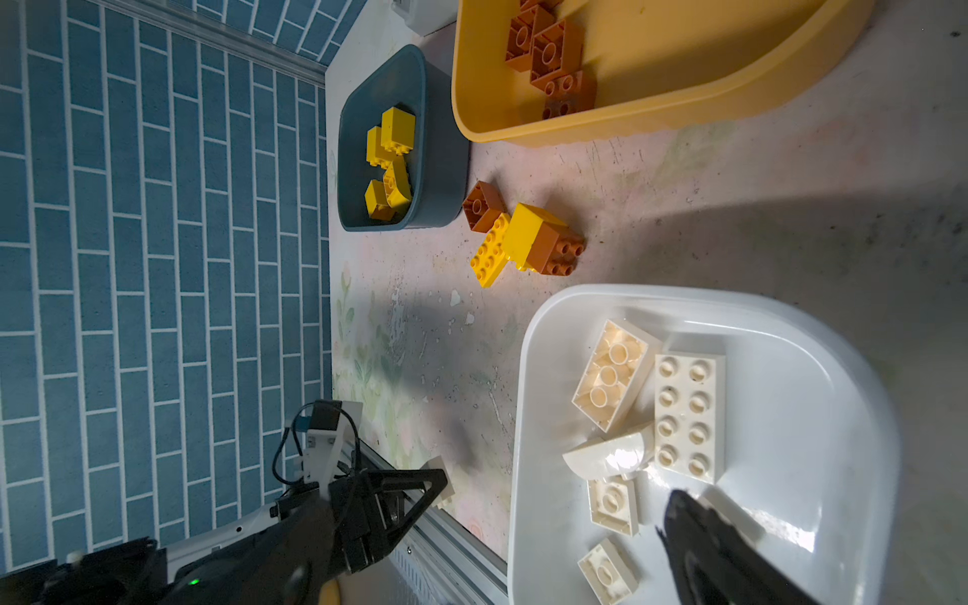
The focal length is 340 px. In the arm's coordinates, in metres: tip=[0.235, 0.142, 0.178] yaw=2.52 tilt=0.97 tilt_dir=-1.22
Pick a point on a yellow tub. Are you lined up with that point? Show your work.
Yellow tub: pixel (687, 61)
Where the gripper would land if lowered straight down: (689, 415)
Gap right in the image ≈ -0.004 m
Gap up in the image ≈ 0.195 m
Image right, in the arm's axes = (cos(yaw), sin(yaw)) = (cos(2.52), sin(2.52)) = (-0.813, 0.582)
Image up, in the arm's axes = (-sin(yaw), cos(yaw)) = (-0.582, -0.813)
Move = gap right · image right + gap up · image up = -0.004 · (-0.813, 0.582) + 0.195 · (-0.582, -0.813) = (-0.110, -0.161) m
New position = tip + move = (0.235, 0.142) + (-0.110, -0.161) = (0.125, -0.019) m
Length of the move = √((-0.110)² + (-0.161)²) = 0.195 m
Lined up (within 0.02 m)? 0.195 ≥ 0.02, so no
